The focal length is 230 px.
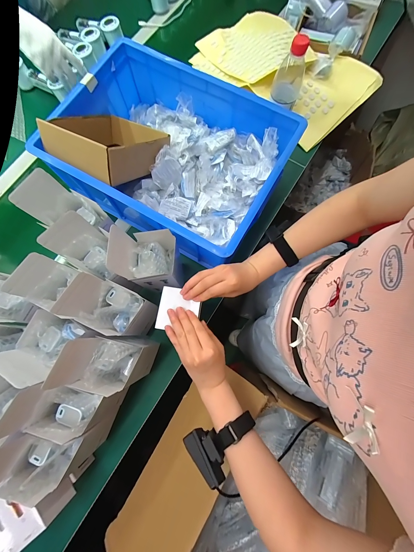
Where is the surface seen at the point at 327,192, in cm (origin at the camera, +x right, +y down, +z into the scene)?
(63.1, -43.6, 120.1)

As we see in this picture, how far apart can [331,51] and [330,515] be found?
1.102m

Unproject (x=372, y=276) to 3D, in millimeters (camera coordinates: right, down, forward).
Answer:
(149, 0, 207)

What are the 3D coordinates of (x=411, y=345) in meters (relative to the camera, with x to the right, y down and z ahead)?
(0.147, 0.050, 0.166)

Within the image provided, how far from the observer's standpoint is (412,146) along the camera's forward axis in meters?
1.016

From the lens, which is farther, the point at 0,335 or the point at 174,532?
the point at 174,532

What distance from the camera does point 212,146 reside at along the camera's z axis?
53.6 cm

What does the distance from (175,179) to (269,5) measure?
908 mm

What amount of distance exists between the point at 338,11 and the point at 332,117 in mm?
282

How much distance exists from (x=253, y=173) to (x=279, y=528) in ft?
1.869

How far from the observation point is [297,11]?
0.666 m

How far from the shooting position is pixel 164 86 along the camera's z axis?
55.7cm

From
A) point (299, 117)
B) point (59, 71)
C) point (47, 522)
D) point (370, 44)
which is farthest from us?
point (370, 44)

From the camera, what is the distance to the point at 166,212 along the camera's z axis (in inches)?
21.51

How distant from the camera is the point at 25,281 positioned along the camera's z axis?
33.3 centimetres

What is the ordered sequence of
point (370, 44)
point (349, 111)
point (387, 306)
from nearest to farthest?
point (387, 306), point (349, 111), point (370, 44)

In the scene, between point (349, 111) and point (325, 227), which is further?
point (349, 111)

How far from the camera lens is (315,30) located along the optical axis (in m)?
0.667

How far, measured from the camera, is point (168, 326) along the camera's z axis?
0.372 metres

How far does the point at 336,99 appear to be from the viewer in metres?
0.597

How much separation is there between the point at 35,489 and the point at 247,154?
2.246ft

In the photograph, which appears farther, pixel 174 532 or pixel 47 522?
pixel 174 532
